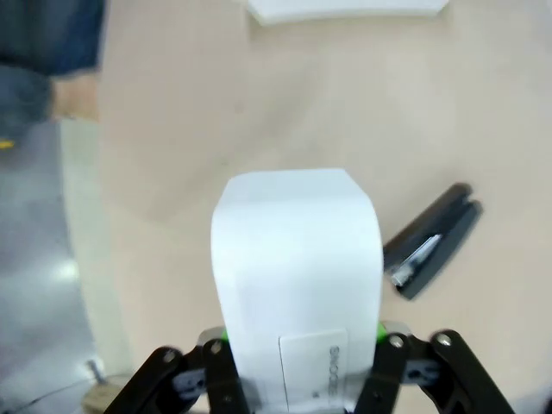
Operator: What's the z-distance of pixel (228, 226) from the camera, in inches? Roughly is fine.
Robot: Approx. 3in
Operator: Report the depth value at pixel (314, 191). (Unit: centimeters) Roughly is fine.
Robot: Approx. 9cm
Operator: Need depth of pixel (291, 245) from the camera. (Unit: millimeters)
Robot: Approx. 81mm
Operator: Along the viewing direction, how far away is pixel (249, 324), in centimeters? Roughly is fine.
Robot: Approx. 9cm
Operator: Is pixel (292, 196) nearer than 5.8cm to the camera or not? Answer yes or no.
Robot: No
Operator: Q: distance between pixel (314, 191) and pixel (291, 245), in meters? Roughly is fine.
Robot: Approx. 0.02m
